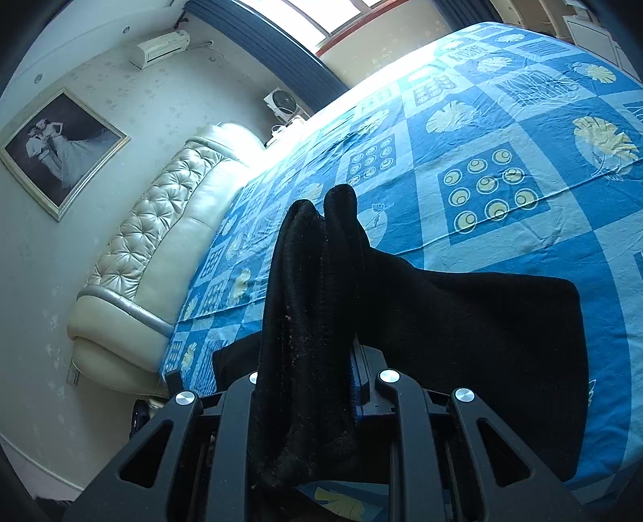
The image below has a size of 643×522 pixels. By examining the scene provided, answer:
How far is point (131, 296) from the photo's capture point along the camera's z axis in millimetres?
934

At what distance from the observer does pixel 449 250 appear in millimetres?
278

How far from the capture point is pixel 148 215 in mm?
1141

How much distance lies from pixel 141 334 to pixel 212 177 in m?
1.082

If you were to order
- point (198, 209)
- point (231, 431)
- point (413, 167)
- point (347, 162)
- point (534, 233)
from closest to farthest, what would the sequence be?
point (231, 431), point (534, 233), point (413, 167), point (347, 162), point (198, 209)

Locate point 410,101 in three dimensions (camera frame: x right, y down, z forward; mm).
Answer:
(255, -503, 582)

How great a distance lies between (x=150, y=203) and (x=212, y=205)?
41.4cm

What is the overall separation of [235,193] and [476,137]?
1.504 meters

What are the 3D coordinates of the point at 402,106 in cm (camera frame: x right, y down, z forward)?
(23.2, -48.9, 59.8)

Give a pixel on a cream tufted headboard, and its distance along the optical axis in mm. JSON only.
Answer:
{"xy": [160, 224], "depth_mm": 1168}

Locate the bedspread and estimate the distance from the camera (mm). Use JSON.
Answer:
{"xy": [502, 140], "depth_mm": 279}

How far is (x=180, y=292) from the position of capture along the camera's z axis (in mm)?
1120

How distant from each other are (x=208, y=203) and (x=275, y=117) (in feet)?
5.673

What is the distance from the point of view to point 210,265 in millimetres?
1093

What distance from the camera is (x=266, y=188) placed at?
43.81 inches

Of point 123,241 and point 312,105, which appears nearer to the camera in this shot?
point 123,241

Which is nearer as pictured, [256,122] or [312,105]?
[256,122]

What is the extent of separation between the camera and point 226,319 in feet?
2.145

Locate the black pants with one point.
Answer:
(314, 281)

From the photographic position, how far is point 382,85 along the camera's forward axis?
847 millimetres
